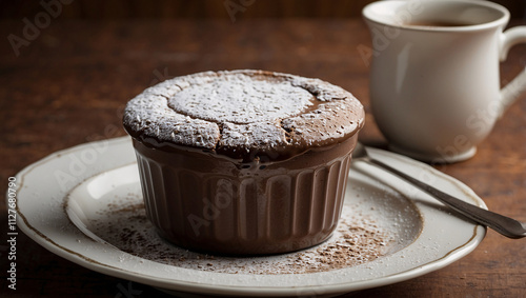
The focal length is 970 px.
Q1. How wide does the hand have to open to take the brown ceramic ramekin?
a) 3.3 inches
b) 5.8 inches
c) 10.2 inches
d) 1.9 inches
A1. a

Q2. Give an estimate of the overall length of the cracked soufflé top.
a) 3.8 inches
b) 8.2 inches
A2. a

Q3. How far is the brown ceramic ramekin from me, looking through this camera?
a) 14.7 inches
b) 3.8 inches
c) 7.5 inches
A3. a

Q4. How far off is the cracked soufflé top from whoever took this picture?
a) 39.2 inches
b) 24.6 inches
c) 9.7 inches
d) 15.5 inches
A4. d

